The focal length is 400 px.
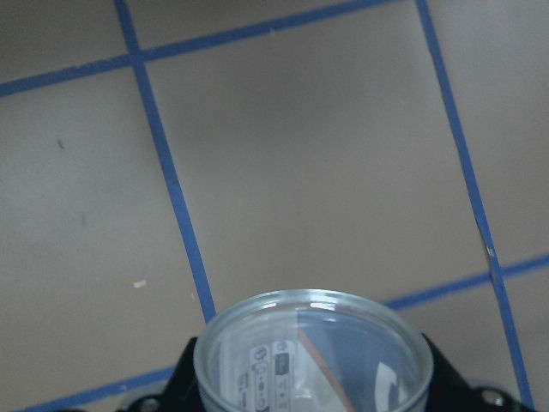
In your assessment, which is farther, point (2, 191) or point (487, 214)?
point (487, 214)

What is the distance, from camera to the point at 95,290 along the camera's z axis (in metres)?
0.296

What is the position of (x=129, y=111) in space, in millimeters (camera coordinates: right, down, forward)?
(-110, -72, 299)

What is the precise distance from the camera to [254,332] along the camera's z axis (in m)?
0.150

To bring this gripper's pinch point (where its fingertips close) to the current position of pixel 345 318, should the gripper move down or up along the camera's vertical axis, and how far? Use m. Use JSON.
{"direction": "up", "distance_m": 0.019}

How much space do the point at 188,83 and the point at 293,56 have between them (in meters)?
0.085

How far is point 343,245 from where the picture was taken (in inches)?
12.48

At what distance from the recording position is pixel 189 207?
0.304 metres

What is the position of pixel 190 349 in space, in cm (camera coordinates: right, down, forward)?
(-3.0, 5.0, 13.9)

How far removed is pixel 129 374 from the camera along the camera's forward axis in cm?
29.8

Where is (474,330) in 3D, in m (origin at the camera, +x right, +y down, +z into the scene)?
(0.165, 0.101, 0.329)

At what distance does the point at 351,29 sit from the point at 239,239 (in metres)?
0.190

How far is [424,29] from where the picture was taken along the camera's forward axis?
1.067ft

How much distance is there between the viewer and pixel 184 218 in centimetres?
30.3

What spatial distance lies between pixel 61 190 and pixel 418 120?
0.282 metres

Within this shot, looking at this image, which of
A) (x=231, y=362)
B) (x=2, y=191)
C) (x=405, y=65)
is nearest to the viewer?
(x=231, y=362)

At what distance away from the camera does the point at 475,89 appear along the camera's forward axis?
33.0 cm

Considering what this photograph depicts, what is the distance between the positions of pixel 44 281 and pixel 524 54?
1.395ft

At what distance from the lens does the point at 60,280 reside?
11.55 inches

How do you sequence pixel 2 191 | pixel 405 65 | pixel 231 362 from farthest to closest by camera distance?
pixel 405 65
pixel 2 191
pixel 231 362

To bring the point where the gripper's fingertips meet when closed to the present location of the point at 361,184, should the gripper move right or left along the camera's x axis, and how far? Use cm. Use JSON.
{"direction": "right", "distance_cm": 5.6}

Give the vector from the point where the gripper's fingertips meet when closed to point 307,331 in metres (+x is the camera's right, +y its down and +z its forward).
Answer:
(0.000, -0.009, -0.005)

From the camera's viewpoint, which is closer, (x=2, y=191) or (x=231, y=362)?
(x=231, y=362)

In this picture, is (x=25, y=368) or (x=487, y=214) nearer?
(x=25, y=368)

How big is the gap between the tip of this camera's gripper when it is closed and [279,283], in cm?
15.1

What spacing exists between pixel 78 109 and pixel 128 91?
3.9 centimetres
